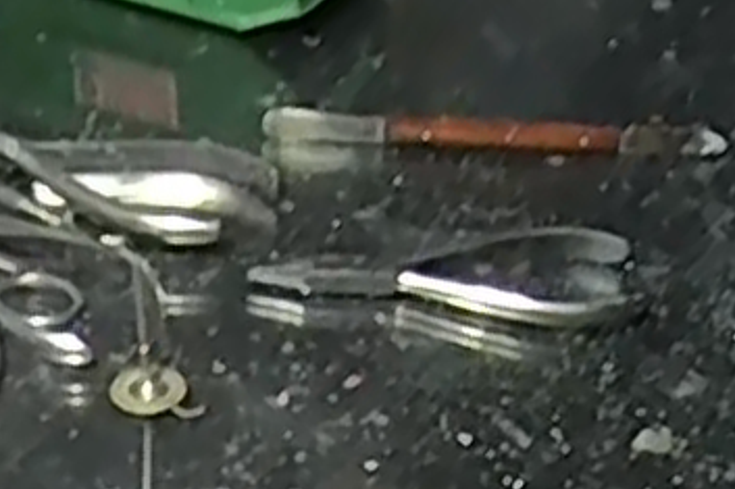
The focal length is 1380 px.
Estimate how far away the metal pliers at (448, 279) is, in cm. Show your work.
Edge pixels: (246, 281), (635, 281)
Physical span parallel to the image plane ≈ 12.8 cm
Apparent span = 635 − 246 = 389 px
Distance from the camera = focal length × physical span ÷ apparent span = 1380 × 12.8 ÷ 389 = 45.4 cm
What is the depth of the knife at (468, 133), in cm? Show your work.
Edge pixels: (261, 127), (727, 142)
Physical span parallel to the image plane ≈ 17.7 cm
Apparent span = √((727 − 261)² + (142 − 127)²) = 466 px
Distance from the camera = focal length × physical span ÷ apparent span = 1380 × 17.7 ÷ 466 = 52.4 cm
